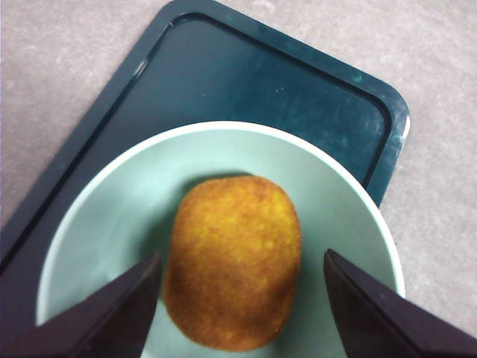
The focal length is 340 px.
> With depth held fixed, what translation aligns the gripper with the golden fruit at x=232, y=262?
5 mm left, 5 mm down
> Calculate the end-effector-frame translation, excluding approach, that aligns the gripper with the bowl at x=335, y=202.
35 mm right, 15 mm up
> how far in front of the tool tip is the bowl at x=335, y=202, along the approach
approximately 18 mm
